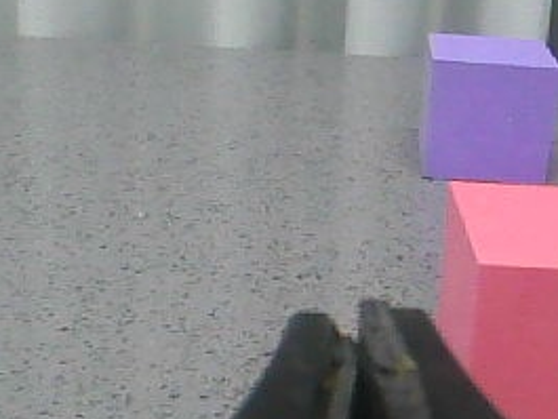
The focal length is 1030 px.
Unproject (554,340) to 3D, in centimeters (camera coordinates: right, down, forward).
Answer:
(7.2, 3.4, 26.9)

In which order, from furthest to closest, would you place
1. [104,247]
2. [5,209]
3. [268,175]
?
[268,175]
[5,209]
[104,247]

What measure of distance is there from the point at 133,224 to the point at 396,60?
341 mm

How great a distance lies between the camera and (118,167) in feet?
1.616

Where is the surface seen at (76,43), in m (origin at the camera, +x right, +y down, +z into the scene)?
(-0.140, -0.116, 0.722)

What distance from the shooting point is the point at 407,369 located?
0.101 m

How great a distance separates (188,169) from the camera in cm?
49.3

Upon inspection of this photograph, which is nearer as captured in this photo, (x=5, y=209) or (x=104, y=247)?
(x=104, y=247)

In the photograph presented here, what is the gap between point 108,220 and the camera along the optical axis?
43.4cm

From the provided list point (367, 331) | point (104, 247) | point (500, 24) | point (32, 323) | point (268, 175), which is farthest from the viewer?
point (500, 24)

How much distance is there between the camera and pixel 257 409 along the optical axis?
0.320ft

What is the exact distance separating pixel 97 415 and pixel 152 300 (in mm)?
73

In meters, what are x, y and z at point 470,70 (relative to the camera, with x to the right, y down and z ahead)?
(0.089, -0.064, 0.471)

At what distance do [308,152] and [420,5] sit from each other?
0.850 feet

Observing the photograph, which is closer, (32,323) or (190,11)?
(32,323)

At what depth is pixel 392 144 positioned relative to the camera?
1.780 ft

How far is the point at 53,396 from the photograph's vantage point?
1.017 feet

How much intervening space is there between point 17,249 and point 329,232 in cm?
12.3

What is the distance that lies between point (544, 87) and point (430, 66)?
5.4cm

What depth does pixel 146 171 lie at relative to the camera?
48.8cm

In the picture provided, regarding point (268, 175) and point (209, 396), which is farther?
point (268, 175)

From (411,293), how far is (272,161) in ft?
0.500

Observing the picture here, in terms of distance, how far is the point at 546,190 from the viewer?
0.311m
